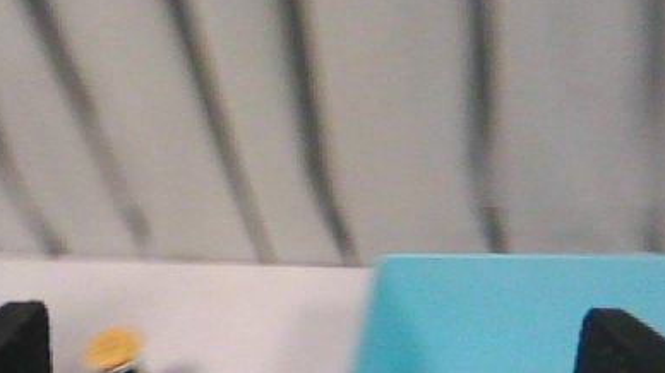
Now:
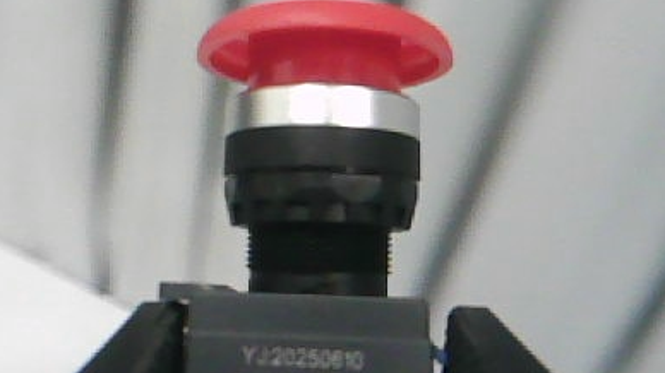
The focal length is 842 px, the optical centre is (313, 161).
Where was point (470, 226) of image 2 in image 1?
[316, 46]
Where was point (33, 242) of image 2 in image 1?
out of view
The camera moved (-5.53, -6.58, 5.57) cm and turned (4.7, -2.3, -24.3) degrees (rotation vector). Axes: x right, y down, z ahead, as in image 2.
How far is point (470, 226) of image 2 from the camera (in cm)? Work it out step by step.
In image 1: (316, 46)
Lens distortion: small
Corrected for the turn = (316, 46) rotated by (-4.7, 2.3, 24.3) degrees = (381, 132)
Shift in y = 132 - 226 = -94 px
Pixels from centre = 132 - 161 = -29 px
Depth = (focal length × move down - pixels from centre × move ahead) / shift = (842 × (-6.58) - (-29) × 5.57) / (-94) = (-5540.36 - (-161.53)) / (-94) = -5378.83 / (-94) = 57.2 cm
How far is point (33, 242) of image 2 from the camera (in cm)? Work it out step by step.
In image 1: out of view, so can't triangulate
Estimated depth ≈ 79.0 cm
